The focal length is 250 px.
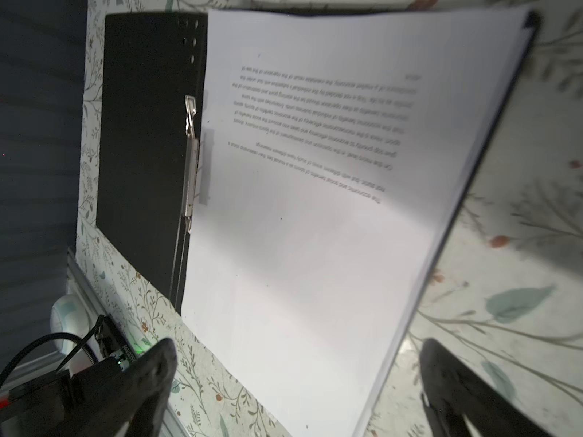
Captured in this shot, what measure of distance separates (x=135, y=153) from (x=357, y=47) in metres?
0.31

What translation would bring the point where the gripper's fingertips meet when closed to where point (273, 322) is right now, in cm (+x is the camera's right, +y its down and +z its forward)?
(-1.8, 3.8, 12.5)

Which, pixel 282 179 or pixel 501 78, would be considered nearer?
pixel 501 78

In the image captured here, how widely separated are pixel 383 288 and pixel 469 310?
4.8 centimetres

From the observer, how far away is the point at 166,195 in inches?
11.86

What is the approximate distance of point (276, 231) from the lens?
0.675ft

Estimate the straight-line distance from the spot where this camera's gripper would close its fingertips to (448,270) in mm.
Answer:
104

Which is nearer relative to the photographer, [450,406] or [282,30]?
[450,406]

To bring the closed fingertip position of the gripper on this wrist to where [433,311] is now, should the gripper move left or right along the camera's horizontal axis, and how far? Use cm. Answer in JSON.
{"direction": "right", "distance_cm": 8.5}

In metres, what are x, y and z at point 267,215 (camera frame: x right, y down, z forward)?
(-0.020, -0.003, 0.209)

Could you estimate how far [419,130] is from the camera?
0.455ft

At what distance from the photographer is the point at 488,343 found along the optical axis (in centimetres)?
13.5

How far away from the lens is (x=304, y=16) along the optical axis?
0.17 m

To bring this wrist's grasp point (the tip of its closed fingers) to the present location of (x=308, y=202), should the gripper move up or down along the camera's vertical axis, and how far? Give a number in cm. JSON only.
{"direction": "up", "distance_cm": 6.0}

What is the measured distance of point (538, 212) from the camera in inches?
4.63

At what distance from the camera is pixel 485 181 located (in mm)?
128

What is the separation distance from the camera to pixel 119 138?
1.179 ft

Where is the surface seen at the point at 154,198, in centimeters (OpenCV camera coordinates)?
(-17.3, -2.4, 31.7)

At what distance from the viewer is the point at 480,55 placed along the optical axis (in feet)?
0.39

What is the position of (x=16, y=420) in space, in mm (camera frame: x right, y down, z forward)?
(-314, 216, 294)

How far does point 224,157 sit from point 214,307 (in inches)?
5.88

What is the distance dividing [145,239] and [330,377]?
28.5cm

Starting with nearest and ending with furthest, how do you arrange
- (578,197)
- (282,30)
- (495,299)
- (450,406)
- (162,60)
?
(450,406) → (578,197) → (495,299) → (282,30) → (162,60)

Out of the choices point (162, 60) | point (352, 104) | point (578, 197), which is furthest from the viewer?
point (162, 60)

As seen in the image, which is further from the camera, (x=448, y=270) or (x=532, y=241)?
(x=448, y=270)

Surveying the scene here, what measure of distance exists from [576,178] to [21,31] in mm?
660

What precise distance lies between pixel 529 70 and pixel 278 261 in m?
0.19
